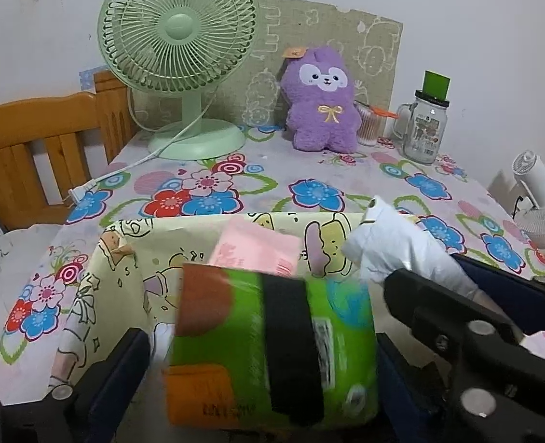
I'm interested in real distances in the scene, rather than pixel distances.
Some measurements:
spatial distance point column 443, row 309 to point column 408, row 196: 379 mm
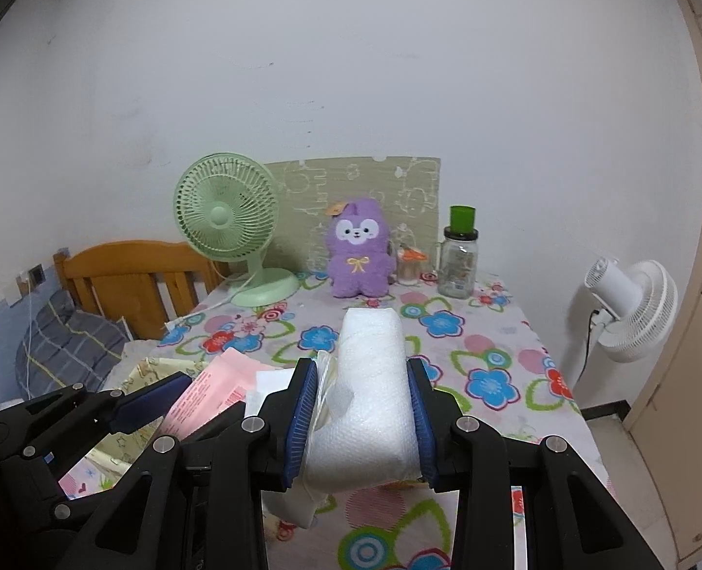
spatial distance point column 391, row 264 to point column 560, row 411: 443 mm
